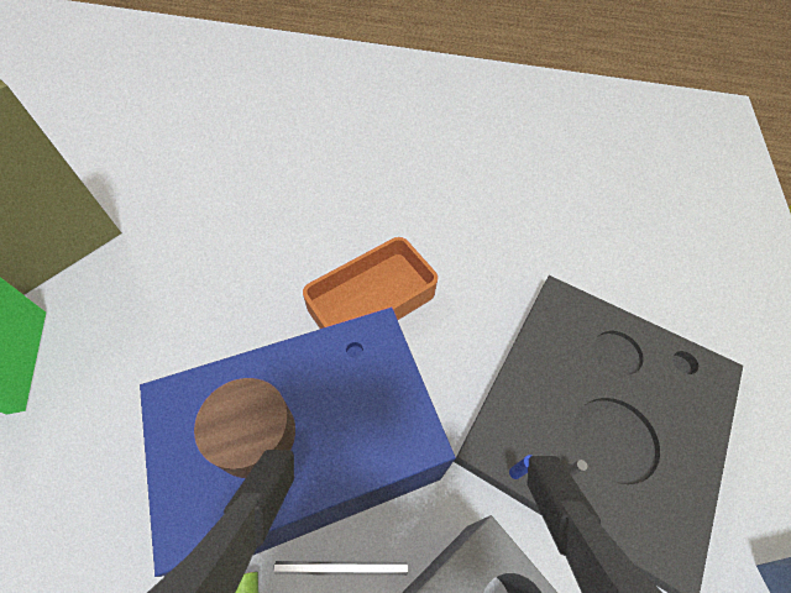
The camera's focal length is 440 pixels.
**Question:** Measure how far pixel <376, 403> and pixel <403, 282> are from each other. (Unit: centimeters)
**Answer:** 13.0

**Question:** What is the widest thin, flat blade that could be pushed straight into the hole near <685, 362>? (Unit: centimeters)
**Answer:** 1.7

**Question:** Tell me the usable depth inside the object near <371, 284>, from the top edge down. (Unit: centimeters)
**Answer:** 1.8

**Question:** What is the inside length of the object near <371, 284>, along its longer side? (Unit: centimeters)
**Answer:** 8.3

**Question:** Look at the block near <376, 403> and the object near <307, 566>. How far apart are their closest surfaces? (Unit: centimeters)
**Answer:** 0.7

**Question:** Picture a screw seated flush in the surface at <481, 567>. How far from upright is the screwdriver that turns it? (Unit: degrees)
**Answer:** 0

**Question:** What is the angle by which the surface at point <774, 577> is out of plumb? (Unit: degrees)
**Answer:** 0

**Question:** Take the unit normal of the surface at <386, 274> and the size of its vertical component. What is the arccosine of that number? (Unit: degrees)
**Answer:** 0

